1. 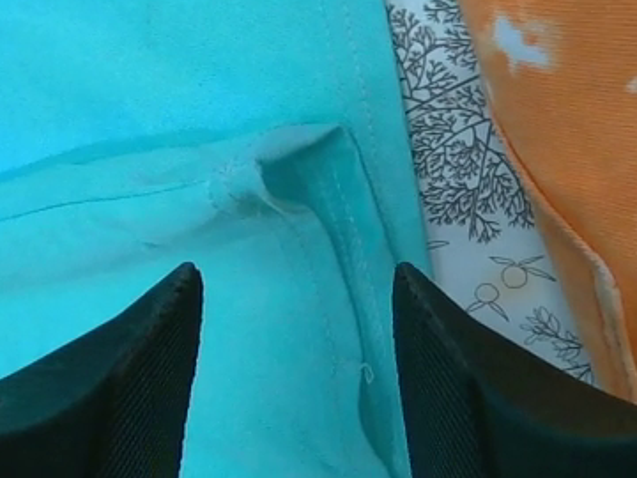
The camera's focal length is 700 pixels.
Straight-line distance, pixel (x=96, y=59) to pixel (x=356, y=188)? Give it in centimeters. 8.8 cm
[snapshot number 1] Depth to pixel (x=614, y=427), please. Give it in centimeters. 6.8 cm
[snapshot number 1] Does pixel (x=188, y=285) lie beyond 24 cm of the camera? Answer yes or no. no
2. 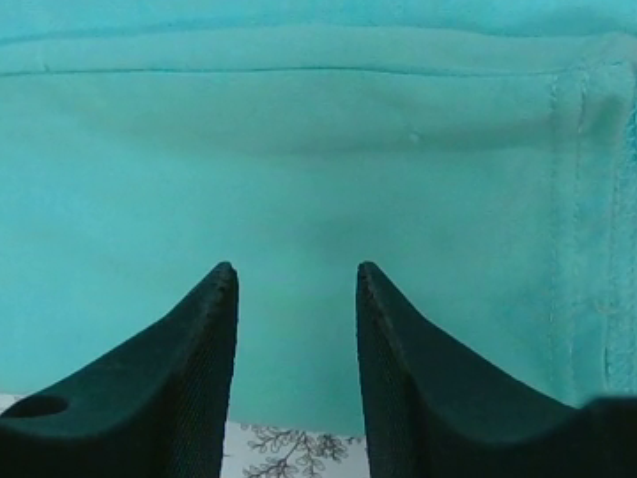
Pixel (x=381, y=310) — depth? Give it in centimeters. 11.5 cm
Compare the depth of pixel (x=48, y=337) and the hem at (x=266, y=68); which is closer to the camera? the hem at (x=266, y=68)
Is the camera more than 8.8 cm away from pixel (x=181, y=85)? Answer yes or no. yes
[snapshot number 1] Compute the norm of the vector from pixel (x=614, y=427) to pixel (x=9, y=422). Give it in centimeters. 5.8 cm
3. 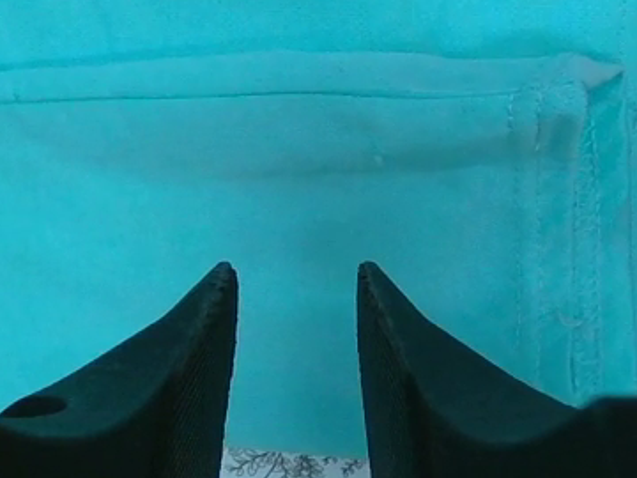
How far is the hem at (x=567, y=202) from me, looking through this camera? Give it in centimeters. 18.9 cm
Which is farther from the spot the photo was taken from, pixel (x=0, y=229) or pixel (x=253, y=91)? pixel (x=0, y=229)
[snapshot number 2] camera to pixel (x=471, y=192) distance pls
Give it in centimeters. 19.5 cm
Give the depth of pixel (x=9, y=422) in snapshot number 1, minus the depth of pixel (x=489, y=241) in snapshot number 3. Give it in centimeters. -13.2 cm
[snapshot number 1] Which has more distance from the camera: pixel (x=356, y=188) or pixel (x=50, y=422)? pixel (x=356, y=188)
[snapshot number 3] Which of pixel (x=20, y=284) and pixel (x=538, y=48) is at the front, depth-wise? pixel (x=538, y=48)
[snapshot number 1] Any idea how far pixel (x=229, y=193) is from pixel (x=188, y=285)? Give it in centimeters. 6.0 cm
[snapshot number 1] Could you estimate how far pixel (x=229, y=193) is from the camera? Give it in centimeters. 18.7 cm
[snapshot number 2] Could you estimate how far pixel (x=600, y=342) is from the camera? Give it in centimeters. 19.5 cm
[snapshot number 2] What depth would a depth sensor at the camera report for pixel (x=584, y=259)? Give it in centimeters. 19.1 cm
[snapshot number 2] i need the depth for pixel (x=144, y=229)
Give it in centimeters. 22.2 cm
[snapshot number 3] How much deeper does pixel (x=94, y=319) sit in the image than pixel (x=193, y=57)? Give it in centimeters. 3.6 cm
